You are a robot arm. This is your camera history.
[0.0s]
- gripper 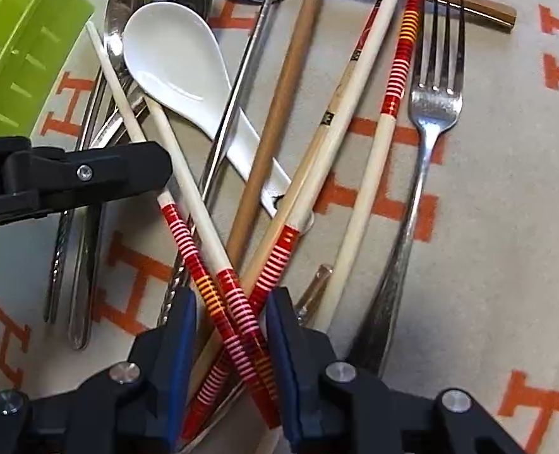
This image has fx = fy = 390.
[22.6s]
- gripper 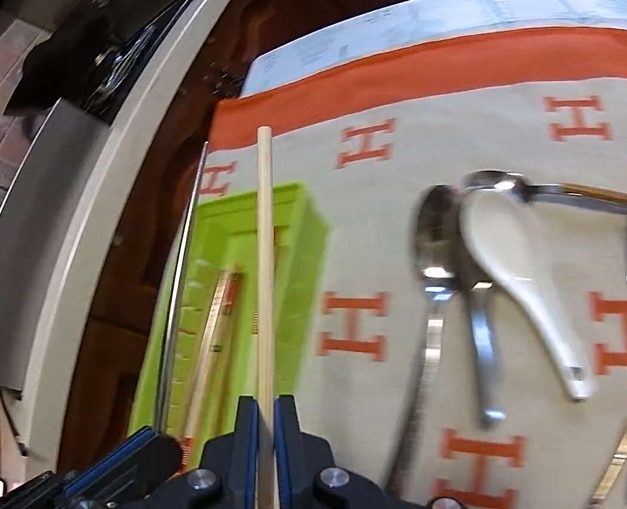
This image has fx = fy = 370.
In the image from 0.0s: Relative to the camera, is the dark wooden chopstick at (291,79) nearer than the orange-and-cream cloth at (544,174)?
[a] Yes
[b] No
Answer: [b] No
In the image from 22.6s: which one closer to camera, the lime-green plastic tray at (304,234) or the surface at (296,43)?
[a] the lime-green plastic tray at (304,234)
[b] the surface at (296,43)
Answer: [a] the lime-green plastic tray at (304,234)
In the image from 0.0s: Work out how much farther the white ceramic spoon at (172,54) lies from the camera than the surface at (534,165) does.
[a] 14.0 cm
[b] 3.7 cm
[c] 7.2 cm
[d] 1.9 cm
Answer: [b] 3.7 cm
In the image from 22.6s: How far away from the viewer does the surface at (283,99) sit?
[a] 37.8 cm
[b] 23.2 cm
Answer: [a] 37.8 cm
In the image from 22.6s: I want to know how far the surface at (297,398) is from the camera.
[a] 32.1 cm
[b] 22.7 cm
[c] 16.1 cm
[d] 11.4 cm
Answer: [b] 22.7 cm
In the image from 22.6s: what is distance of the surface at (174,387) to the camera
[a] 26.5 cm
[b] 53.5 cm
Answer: [a] 26.5 cm
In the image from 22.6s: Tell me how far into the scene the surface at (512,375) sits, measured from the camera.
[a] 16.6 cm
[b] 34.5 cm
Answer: [a] 16.6 cm
